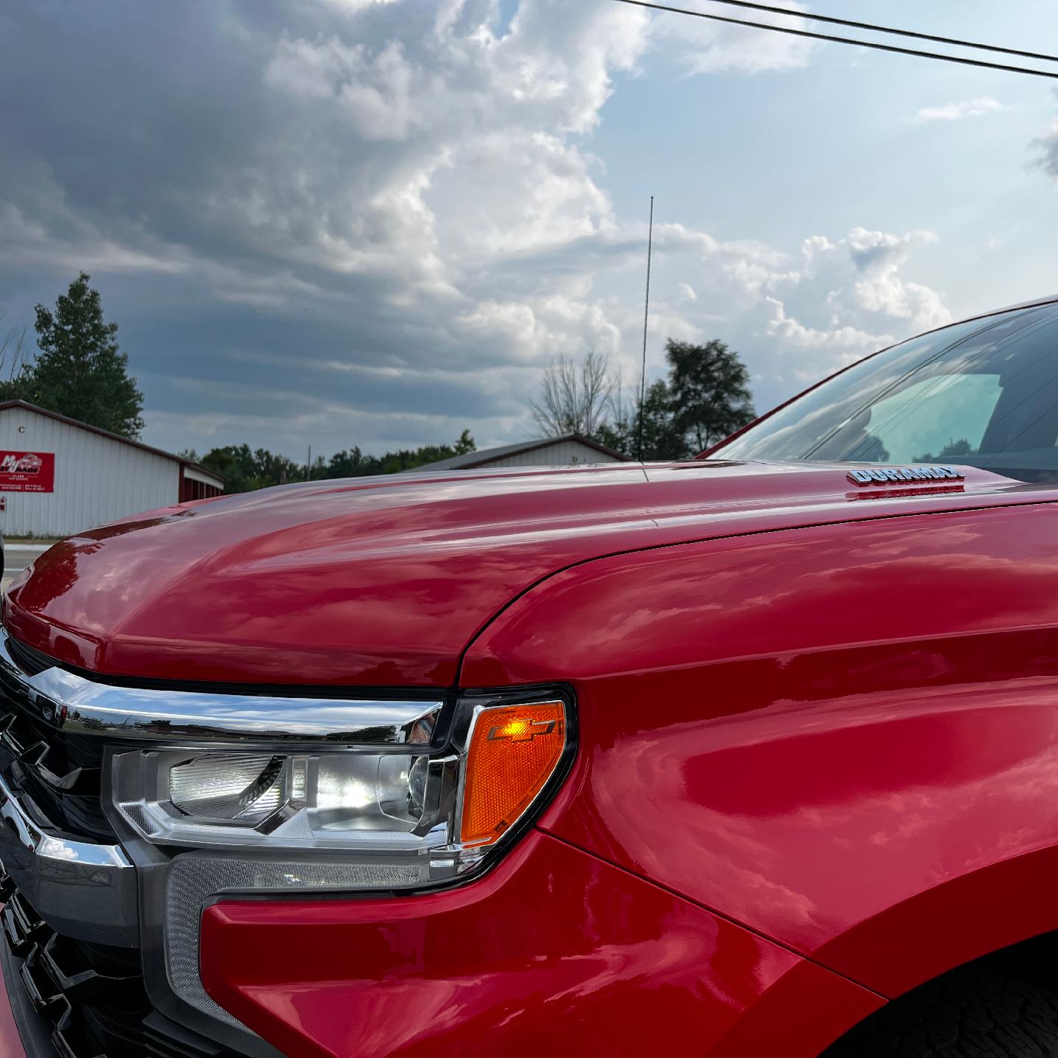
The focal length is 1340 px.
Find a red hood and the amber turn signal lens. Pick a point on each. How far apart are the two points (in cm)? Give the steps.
Red hood: pixel (412, 562), depth ~ 138.5 cm
Amber turn signal lens: pixel (509, 765), depth ~ 127.9 cm
Difference in the image plane ~ 22.3 cm
Depth difference = 138.5 - 127.9 = 10.6 cm
Distance = sqrt(difference in the image plane**2 + depth difference**2) = sqrt(22.3**2 + 10.6**2) = 24.7 cm
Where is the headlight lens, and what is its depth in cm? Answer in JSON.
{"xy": [354, 792], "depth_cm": 128.2}
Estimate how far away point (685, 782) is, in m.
1.292
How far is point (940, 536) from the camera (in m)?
1.486
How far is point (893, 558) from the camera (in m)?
1.445
